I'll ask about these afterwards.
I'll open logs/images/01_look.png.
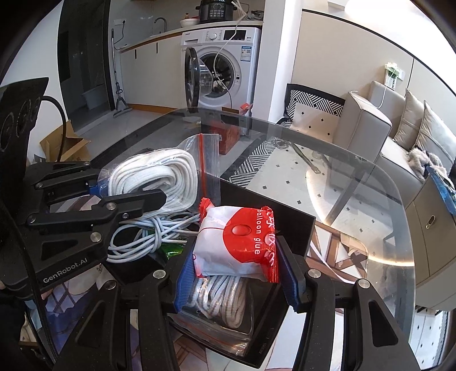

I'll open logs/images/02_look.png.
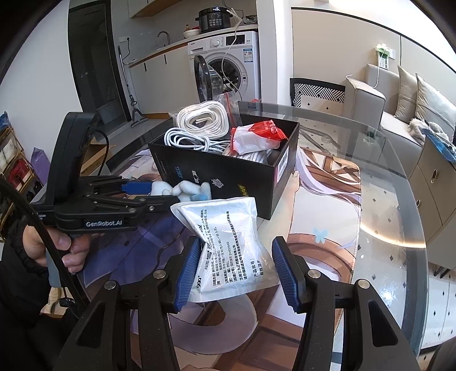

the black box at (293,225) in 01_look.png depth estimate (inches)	5.5
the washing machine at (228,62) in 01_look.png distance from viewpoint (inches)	35.4
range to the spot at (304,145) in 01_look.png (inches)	16.1
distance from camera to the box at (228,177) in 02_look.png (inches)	7.1
